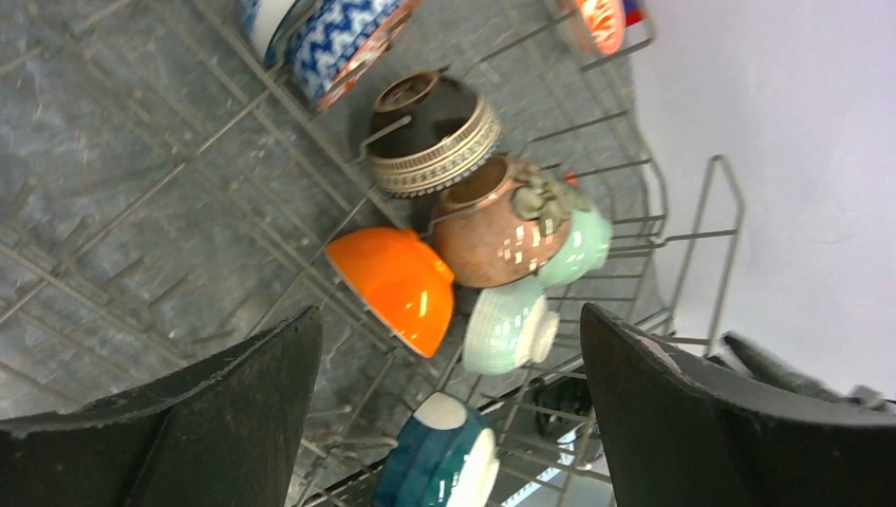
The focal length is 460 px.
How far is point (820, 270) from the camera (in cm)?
65.3
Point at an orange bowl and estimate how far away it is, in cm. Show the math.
Pixel: (399, 277)
Edges: (354, 232), (447, 326)
Apparent size = sqrt((447 - 354)**2 + (326 - 232)**2) = 132 px
Physical size ~ 9.7 cm
Distance from the camera = focal length * physical size / apparent size = 460 * 9.7 / 132 = 33.8 cm
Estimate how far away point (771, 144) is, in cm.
67.1
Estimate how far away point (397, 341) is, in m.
0.445
